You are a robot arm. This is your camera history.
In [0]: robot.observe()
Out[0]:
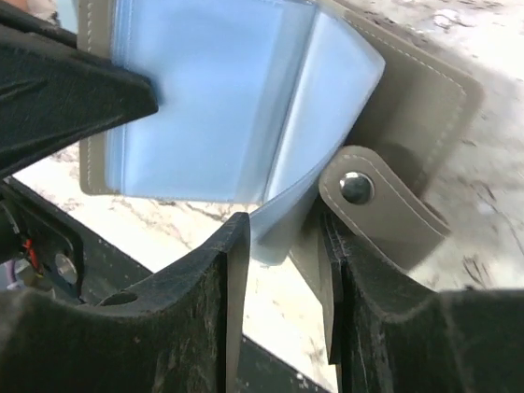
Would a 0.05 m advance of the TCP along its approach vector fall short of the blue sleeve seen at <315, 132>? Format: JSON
{"estimate": false}

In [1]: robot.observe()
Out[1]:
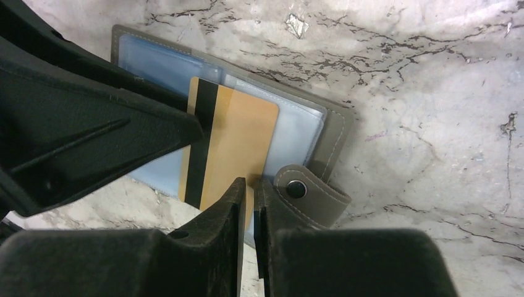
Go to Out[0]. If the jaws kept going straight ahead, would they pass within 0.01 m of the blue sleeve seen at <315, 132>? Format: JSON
{"estimate": false}

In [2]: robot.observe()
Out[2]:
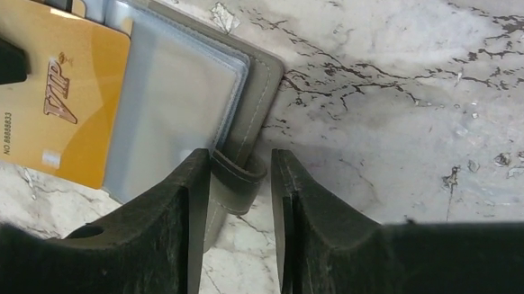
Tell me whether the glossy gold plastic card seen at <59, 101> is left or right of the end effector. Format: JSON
{"estimate": "left"}

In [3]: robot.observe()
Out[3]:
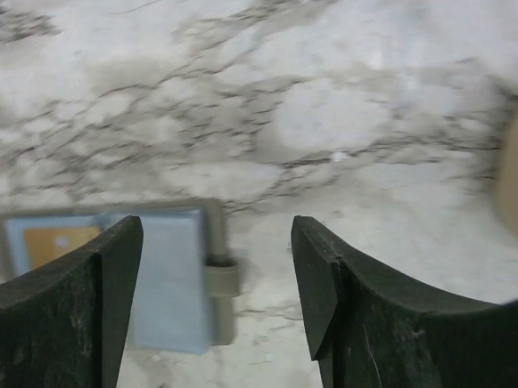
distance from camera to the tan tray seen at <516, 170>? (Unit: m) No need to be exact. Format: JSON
{"estimate_m": 0.21}

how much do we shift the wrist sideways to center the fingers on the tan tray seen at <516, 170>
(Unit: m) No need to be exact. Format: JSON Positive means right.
{"right_m": 0.16}

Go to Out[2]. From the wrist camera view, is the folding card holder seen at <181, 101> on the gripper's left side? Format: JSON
{"estimate": true}

